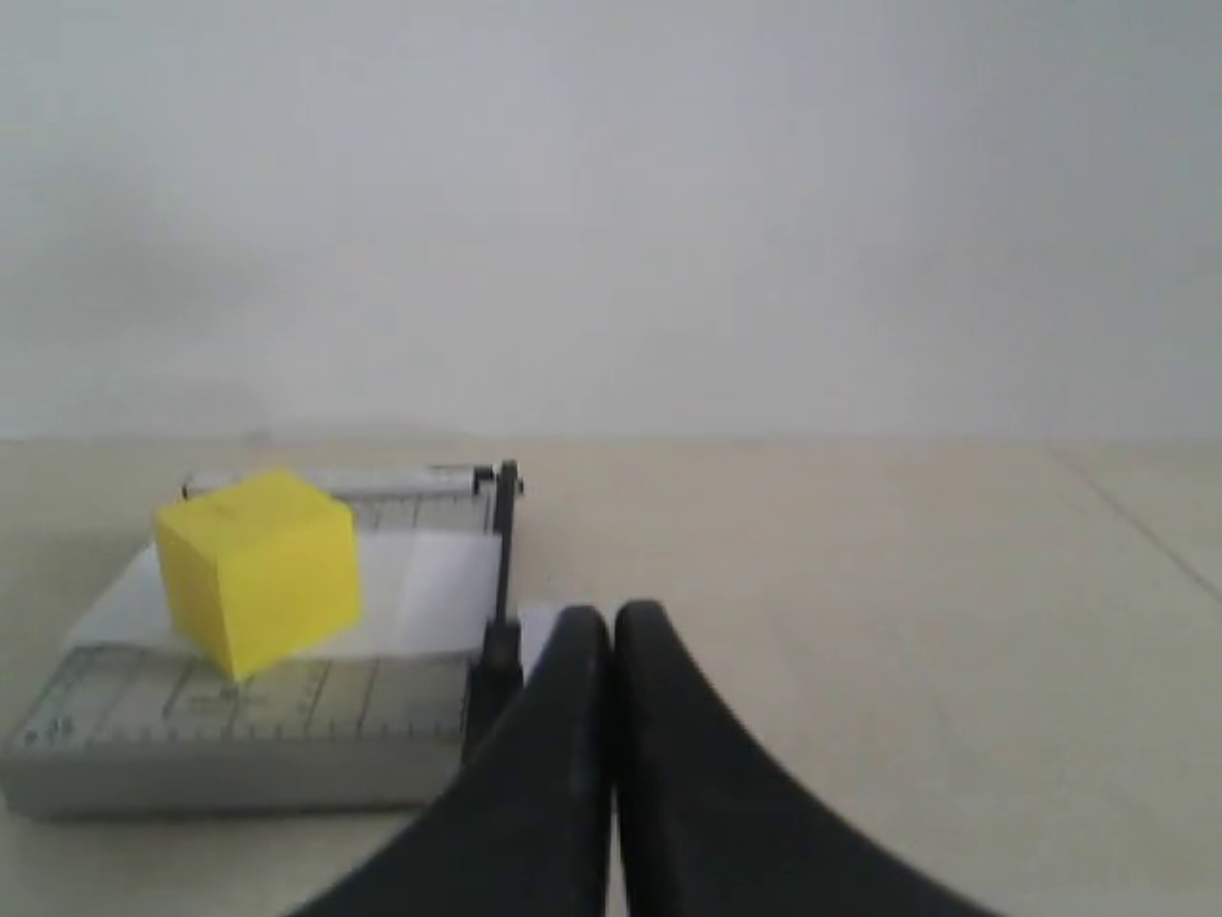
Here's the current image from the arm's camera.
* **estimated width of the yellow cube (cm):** 8
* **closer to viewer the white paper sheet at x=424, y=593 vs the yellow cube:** yellow cube
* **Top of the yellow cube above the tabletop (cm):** 9
